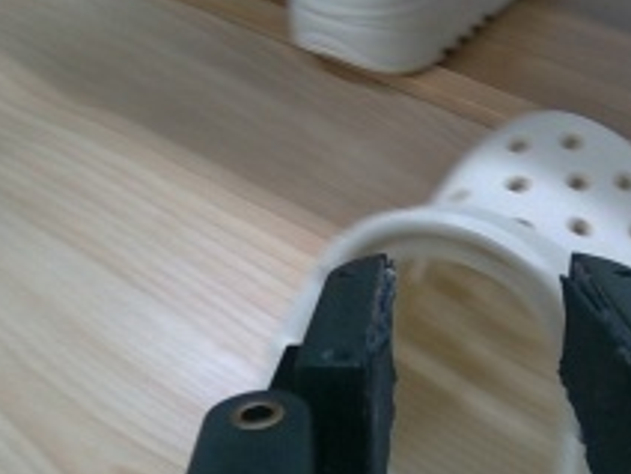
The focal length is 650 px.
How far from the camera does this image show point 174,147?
0.34 m

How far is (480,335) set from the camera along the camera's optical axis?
246 millimetres

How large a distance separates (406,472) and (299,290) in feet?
0.29

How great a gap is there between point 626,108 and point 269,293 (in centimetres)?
20.9

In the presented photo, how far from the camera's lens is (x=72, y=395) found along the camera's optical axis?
0.826 ft

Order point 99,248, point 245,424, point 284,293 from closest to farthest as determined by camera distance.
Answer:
1. point 245,424
2. point 284,293
3. point 99,248

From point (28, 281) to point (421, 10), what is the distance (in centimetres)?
21.9

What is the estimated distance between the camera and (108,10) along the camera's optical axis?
44.2 centimetres

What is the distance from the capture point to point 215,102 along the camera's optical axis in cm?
36.6

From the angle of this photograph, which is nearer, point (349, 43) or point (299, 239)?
point (299, 239)

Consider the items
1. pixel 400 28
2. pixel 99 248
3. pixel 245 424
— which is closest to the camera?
pixel 245 424

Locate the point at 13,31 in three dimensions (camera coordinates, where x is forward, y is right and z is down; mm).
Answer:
(434, -179, -124)

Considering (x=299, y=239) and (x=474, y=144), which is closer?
(x=299, y=239)

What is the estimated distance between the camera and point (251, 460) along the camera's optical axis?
2.48 inches

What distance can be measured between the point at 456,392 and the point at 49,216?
0.20 metres

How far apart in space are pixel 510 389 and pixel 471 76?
19.2cm

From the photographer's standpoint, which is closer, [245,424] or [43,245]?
[245,424]

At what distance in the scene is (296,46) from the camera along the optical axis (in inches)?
15.52

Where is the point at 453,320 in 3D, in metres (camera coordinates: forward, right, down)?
(0.252, 0.055, 0.033)

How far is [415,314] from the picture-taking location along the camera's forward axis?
0.837 ft

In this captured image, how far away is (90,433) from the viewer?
24.0 centimetres

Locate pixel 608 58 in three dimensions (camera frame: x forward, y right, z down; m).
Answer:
(0.353, 0.167, -0.103)
